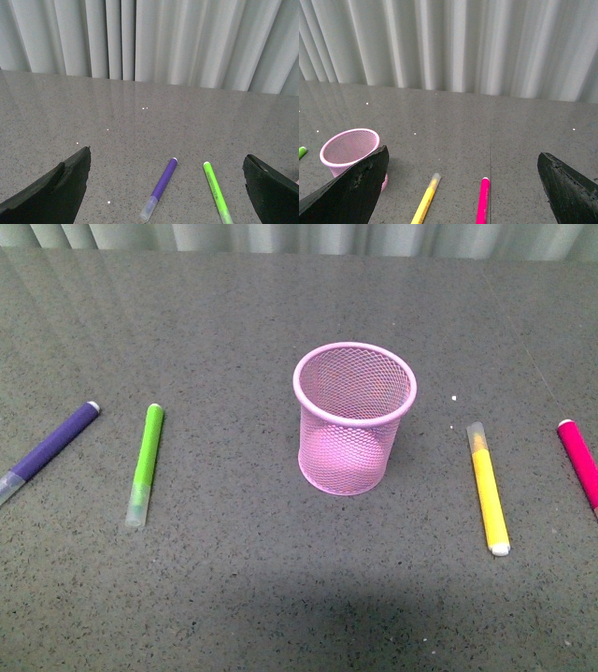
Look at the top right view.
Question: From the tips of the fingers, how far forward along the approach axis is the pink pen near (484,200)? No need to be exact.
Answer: 12 centimeters

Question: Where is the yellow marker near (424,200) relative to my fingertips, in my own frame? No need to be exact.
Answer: left: 5 centimeters / down: 21 centimeters / forward: 12 centimeters

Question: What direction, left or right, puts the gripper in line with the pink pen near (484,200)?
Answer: right

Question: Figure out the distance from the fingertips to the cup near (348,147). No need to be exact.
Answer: 30 centimeters

